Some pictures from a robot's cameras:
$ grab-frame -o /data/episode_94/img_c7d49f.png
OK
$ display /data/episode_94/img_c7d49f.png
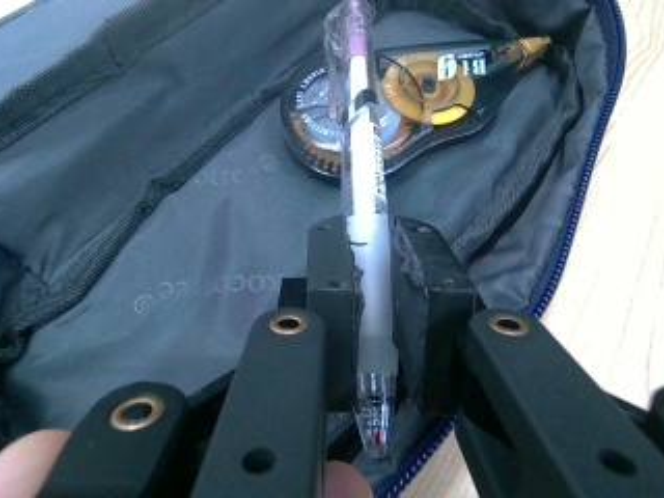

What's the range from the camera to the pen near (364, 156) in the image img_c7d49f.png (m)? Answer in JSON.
{"result_m": 0.109}
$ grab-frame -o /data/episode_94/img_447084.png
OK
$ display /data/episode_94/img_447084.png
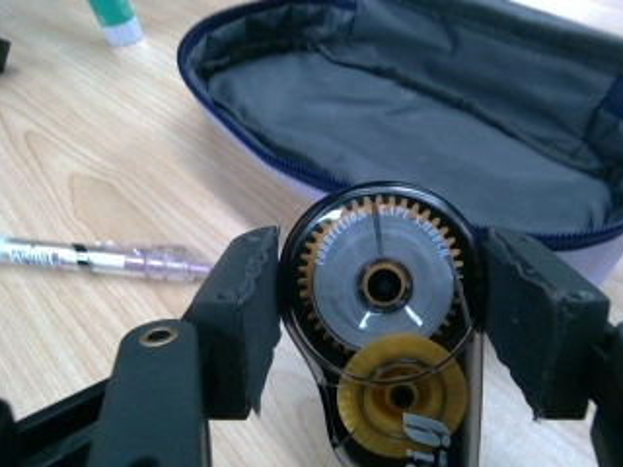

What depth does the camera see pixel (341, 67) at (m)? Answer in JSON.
{"result_m": 0.248}
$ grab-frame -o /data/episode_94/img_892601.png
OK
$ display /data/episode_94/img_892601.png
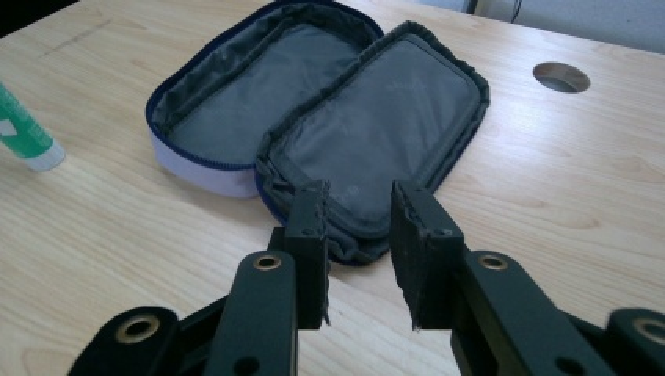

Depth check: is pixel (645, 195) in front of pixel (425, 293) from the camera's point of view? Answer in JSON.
{"result": false}
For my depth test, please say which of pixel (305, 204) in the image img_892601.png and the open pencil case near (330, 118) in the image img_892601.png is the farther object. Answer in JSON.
{"result": "open pencil case near (330, 118) in the image img_892601.png"}
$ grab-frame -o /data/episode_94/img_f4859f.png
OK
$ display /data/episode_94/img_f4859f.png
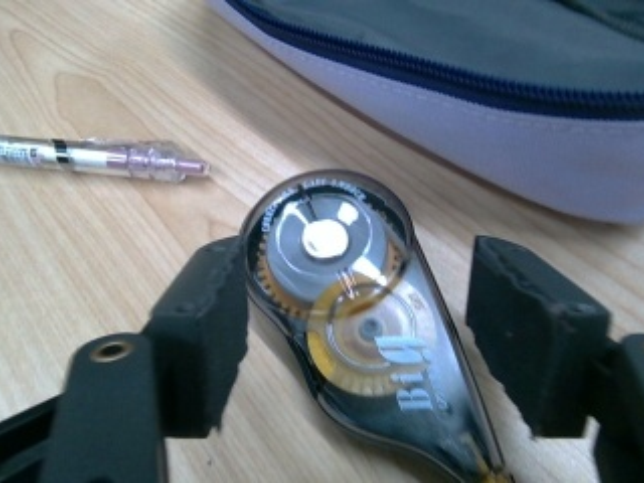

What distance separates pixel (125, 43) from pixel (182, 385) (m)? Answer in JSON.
{"result_m": 0.199}
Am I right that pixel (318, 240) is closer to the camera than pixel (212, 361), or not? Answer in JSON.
{"result": false}
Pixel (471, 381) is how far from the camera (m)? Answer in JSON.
{"result_m": 0.096}
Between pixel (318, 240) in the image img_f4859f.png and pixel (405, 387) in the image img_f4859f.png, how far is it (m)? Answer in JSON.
{"result_m": 0.043}
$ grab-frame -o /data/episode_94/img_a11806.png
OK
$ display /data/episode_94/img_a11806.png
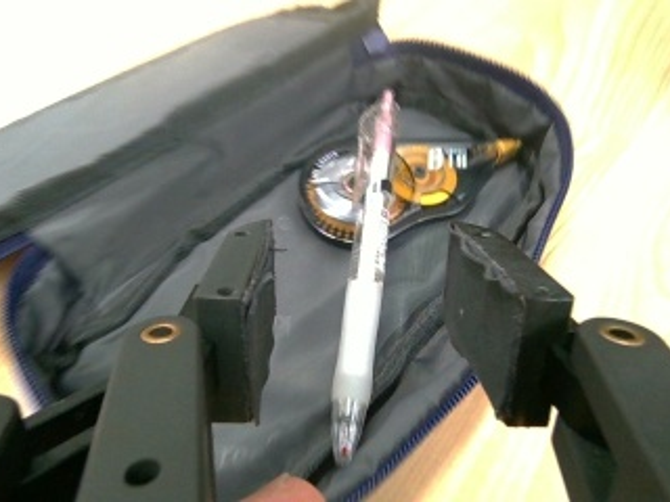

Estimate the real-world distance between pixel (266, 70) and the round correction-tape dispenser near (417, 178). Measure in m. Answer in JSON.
{"result_m": 0.075}
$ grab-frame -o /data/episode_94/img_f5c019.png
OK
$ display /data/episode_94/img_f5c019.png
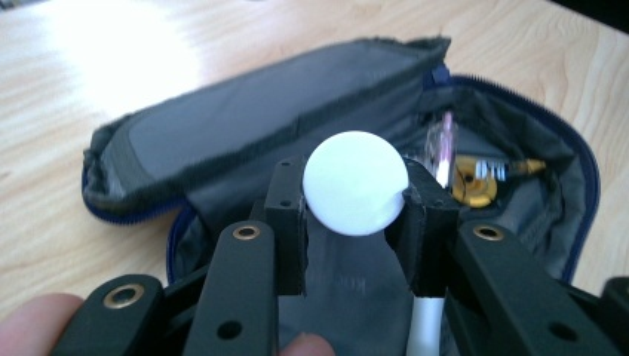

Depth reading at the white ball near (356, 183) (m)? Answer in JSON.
{"result_m": 0.090}
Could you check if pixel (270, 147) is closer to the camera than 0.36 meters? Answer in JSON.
{"result": true}
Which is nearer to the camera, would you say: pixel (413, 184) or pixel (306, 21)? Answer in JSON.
{"result": "pixel (413, 184)"}
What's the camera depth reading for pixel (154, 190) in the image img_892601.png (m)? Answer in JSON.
{"result_m": 0.243}
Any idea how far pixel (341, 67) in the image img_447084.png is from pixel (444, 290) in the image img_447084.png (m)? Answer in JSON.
{"result_m": 0.195}
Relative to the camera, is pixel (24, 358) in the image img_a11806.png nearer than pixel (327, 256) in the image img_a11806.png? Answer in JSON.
{"result": true}
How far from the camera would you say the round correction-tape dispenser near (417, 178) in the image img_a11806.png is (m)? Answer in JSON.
{"result_m": 0.189}
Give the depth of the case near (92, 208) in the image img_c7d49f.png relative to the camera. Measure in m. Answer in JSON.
{"result_m": 0.137}
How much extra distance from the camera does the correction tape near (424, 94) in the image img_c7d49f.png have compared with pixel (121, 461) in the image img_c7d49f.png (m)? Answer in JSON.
{"result_m": 0.100}
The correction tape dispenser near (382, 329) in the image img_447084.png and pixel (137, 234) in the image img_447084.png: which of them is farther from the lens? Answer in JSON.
{"result": "pixel (137, 234) in the image img_447084.png"}
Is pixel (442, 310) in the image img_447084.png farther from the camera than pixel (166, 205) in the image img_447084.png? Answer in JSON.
{"result": false}
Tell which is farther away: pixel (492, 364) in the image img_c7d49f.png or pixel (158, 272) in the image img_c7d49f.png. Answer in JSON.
{"result": "pixel (158, 272) in the image img_c7d49f.png"}
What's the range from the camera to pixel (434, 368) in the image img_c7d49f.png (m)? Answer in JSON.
{"result_m": 0.078}
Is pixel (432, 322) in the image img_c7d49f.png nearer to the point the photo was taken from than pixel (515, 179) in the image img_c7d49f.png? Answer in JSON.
{"result": true}
